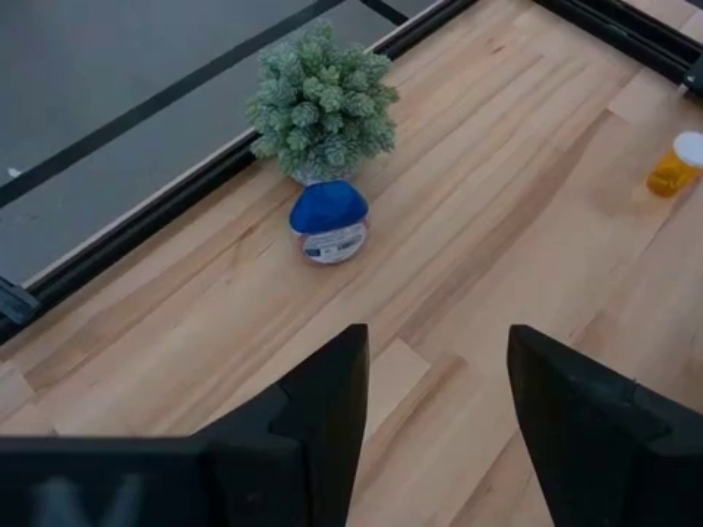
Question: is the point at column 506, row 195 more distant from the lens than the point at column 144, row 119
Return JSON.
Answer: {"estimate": false}

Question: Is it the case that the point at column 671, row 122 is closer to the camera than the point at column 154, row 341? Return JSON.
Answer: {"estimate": false}

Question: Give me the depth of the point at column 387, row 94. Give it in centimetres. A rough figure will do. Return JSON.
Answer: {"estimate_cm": 46}

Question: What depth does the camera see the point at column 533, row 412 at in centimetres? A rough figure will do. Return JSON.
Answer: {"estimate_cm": 9}

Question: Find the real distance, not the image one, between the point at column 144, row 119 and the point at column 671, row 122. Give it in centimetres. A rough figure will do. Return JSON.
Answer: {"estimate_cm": 164}

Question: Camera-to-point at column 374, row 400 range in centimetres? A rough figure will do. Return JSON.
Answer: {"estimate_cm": 42}

